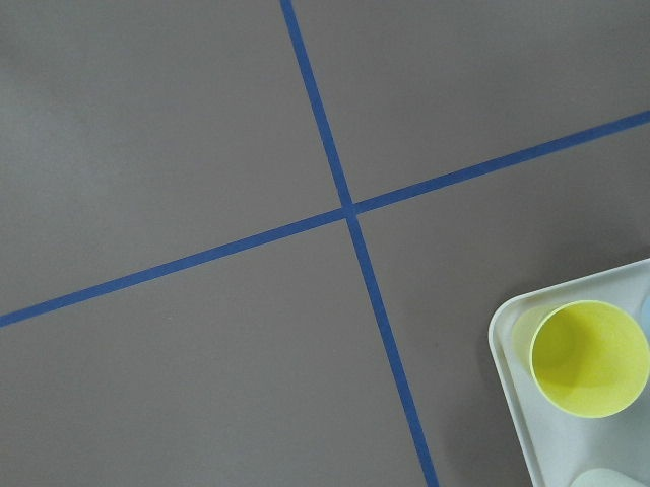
distance the spot at pixel column 214, row 126 to the spot at pixel column 94, row 57 (millimeters): 164
depth of the spot at pixel column 214, row 126 (millimeters): 476
the spot at pixel column 479, row 312 z distance from camera (millimeters): 411
closest to lens, the spot at pixel column 258, row 364 or the spot at pixel column 94, row 57: spot at pixel column 258, row 364
sensor-to-spot at pixel column 583, row 425 distance (millimeters): 382
range the spot at pixel column 109, row 319 to the spot at pixel column 258, row 364 (millimeters): 152
